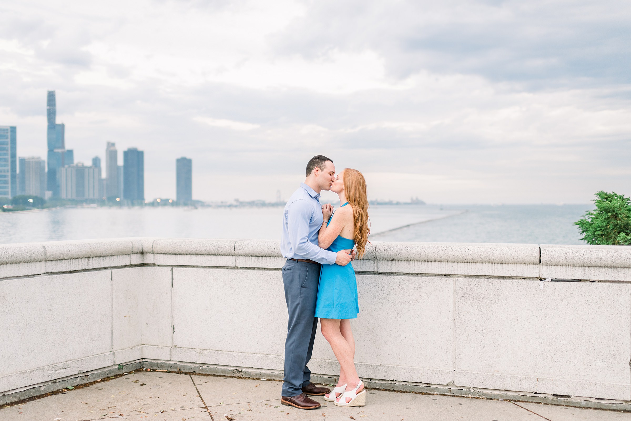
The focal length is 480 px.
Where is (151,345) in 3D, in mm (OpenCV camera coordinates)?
(-1786, 1466, 5258)

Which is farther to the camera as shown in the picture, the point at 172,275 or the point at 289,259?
the point at 172,275

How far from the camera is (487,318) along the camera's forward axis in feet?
14.2

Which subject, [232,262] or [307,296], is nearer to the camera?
[307,296]

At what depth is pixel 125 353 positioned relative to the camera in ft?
16.8

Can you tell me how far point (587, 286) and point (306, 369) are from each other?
2560 millimetres

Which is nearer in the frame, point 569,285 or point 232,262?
point 569,285

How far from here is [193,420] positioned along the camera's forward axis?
380 centimetres

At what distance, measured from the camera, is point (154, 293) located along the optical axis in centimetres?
525

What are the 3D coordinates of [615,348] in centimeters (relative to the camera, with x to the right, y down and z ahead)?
(253, 117, 408)

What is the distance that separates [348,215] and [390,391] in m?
1.78

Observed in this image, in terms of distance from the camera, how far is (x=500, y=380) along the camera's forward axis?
431 centimetres

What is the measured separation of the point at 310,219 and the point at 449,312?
1.58 metres

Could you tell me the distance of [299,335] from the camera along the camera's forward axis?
4145 mm

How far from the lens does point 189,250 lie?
16.7 ft

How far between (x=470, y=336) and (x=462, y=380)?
41 centimetres

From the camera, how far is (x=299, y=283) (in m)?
4.09

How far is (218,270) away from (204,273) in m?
0.17

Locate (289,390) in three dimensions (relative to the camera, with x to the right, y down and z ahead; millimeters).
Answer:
(-226, 1539, 4145)

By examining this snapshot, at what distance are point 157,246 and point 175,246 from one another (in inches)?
8.8

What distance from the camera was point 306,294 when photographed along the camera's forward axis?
4.10m
